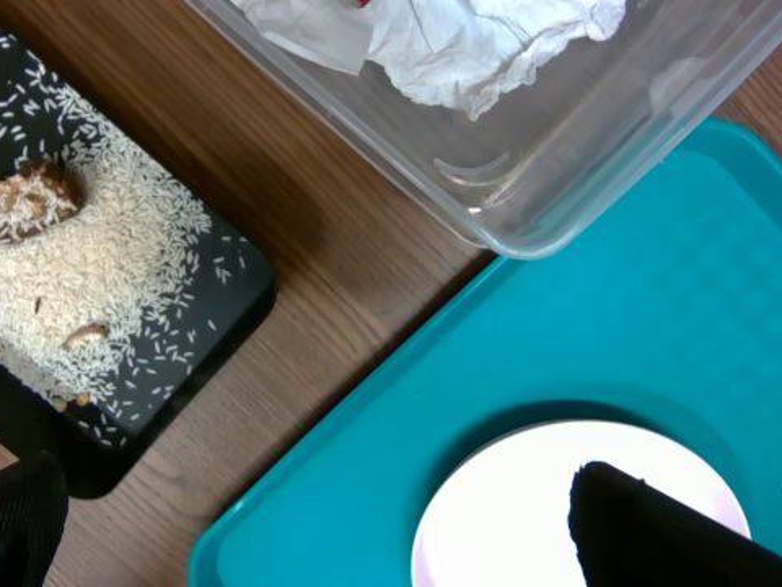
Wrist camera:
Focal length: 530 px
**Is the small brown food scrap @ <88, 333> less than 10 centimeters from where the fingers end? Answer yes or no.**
No

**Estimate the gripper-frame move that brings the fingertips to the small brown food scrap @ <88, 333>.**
Left by 14.1 centimeters / down by 9.0 centimeters / forward by 20.7 centimeters

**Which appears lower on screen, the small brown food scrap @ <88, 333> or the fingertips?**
The fingertips

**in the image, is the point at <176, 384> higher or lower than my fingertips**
Higher

